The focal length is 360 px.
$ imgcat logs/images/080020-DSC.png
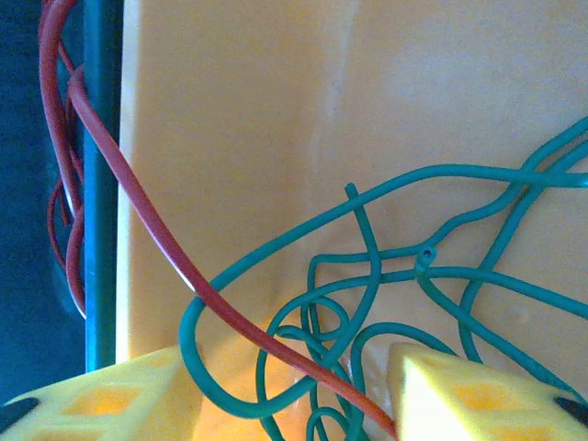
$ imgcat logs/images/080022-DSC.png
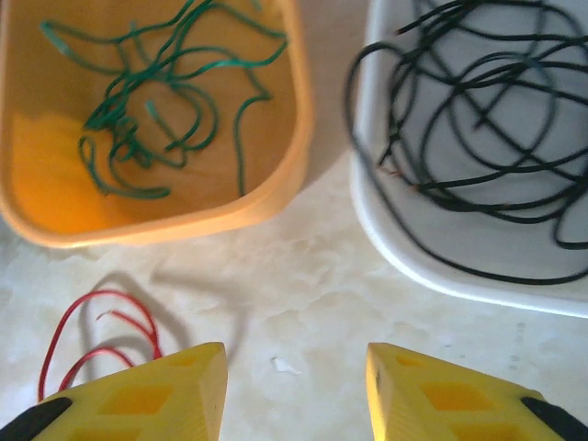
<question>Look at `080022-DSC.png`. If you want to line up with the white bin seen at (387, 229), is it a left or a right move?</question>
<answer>right</answer>
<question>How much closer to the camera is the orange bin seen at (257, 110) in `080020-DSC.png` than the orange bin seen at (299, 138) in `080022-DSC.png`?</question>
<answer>5.5 centimeters</answer>
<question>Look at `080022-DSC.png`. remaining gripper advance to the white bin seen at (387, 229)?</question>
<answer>5.8 centimeters</answer>
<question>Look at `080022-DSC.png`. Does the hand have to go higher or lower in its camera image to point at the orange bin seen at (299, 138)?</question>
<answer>up</answer>
